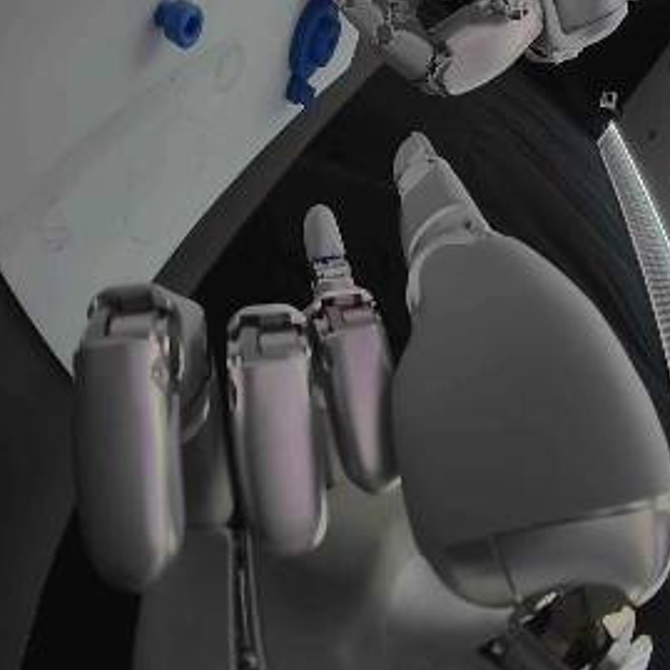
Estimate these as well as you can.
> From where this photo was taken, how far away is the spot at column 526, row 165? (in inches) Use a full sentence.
The spot at column 526, row 165 sits 54.0 inches from the camera.
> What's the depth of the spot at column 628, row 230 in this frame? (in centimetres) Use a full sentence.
Measured from the camera, the spot at column 628, row 230 is 165.9 centimetres away.
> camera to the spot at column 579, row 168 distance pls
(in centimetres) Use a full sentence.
From the viewpoint of this photo, the spot at column 579, row 168 is 169.4 centimetres away.
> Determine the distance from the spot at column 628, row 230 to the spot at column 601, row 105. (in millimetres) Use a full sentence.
From the spot at column 628, row 230 to the spot at column 601, row 105 it is 1330 millimetres.
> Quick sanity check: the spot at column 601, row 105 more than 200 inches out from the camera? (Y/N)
N
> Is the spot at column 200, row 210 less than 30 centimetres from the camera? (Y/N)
Y
